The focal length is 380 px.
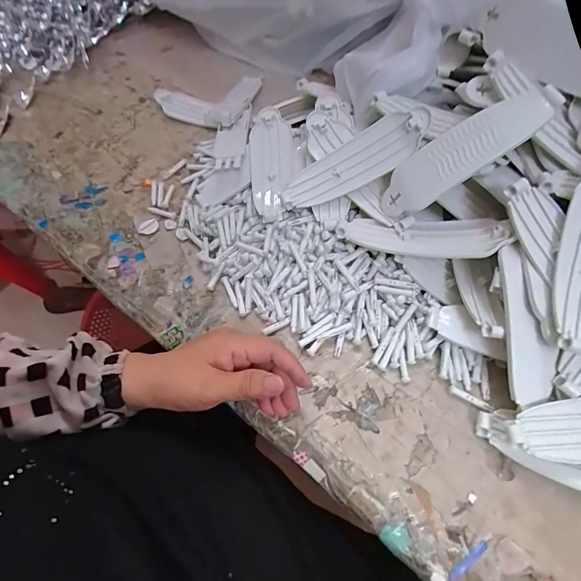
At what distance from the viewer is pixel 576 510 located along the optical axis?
0.965 ft

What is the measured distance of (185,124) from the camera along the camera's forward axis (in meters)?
0.60

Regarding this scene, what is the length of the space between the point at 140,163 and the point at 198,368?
37.5 cm

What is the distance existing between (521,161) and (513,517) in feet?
1.04

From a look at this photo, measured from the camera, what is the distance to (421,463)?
0.32 metres

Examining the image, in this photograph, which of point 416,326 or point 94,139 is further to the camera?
point 94,139

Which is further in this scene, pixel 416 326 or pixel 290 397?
pixel 416 326

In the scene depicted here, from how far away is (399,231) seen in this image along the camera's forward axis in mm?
376

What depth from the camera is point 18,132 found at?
573 millimetres

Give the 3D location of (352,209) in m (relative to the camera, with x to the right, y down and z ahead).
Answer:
(0.069, -0.090, 0.424)

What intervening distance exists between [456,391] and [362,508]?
129 millimetres

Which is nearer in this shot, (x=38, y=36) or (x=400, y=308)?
(x=400, y=308)

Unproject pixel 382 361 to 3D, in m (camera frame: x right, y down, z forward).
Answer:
(0.086, 0.067, 0.358)

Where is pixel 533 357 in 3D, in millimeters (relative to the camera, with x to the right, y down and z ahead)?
(203, 56, 319)

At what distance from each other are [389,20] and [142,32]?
504 millimetres

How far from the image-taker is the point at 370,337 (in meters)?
0.37

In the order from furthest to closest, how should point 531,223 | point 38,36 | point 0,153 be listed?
point 38,36
point 0,153
point 531,223

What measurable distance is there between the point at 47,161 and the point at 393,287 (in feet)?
1.71

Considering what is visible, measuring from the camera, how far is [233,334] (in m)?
0.32

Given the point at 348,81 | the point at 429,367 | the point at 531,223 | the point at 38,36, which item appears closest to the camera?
the point at 531,223

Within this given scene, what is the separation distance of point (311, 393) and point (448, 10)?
17.56 inches

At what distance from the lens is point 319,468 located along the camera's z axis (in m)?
0.32

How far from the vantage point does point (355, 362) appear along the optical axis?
365 mm
